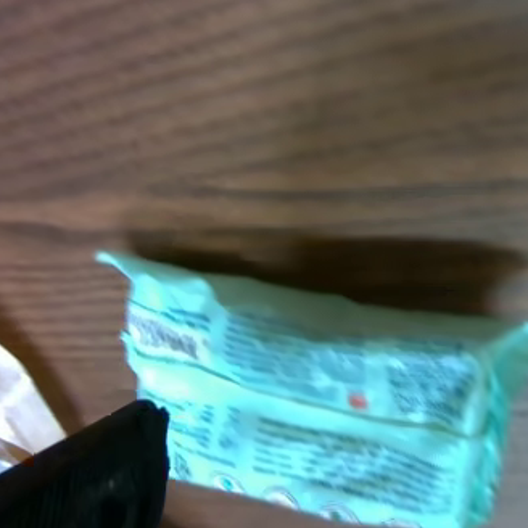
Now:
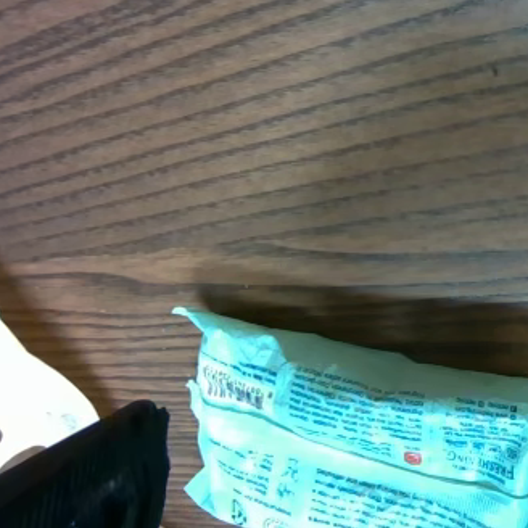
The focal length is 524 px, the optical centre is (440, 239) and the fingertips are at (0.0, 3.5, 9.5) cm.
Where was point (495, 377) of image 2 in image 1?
[440, 316]
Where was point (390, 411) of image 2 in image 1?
[330, 353]
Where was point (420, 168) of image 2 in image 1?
[358, 97]
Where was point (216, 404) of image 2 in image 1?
[150, 355]
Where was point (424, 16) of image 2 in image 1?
out of view
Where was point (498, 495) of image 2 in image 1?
[447, 435]
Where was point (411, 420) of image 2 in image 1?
[353, 362]
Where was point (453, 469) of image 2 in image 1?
[399, 411]
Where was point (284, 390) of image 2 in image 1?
[218, 336]
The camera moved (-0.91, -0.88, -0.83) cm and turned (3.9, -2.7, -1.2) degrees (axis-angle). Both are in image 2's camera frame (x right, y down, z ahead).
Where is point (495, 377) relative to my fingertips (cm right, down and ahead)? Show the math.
In image 1: (440, 316)
Lens distortion: small
With the camera's turn undone = (440, 316) rotated by (-3.9, 2.7, 1.2) degrees = (463, 353)
Parallax in x = 463 - 495 = -32 px
Pixels from centre = 463 - 440 = 23 px
Depth = (focal length × move right - pixels from centre × move ahead) / parallax = (524 × (-0.91) - 23 × (-0.83)) / (-32) = (-476.84 - (-19.09)) / (-32) = -457.75 / (-32) = 14.3 cm
Right of the camera = (x - centre x) × depth / focal length = (495 - 440) × 14.3 / 524 = 1.5 cm
Down from the camera = (y - centre y) × depth / focal length = (377 - 239) × 14.3 / 524 = 3.8 cm
From the fingertips = (right, down, depth) - fingertips = (1.5, 3.8, 14.3) - (0.0, 3.5, 9.5) = (1.5, 0.3, 4.8) cm
Is that point where the fingertips would close? no
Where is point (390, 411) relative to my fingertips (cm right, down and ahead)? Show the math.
In image 1: (330, 353)
Lens distortion: small
With the camera's turn undone = (330, 353) rotated by (-3.9, 2.7, 1.2) degrees = (351, 388)
Parallax in x = 351 - 390 = -39 px
Pixels from centre = 351 - 440 = -89 px
Depth = (focal length × move right - pixels from centre × move ahead) / parallax = (524 × (-0.91) - (-89) × (-0.83)) / (-39) = (-476.84 - 73.87) / (-39) = -550.71 / (-39) = 14.1 cm
Right of the camera = (x - centre x) × depth / focal length = (390 - 440) × 14.1 / 524 = -1.3 cm
Down from the camera = (y - centre y) × depth / focal length = (411 - 239) × 14.1 / 524 = 4.6 cm
From the fingertips = (right, down, depth) - fingertips = (-1.3, 4.6, 14.1) - (0.0, 3.5, 9.5) = (-1.3, 1.1, 4.6) cm
Is that point where the fingertips would close? no
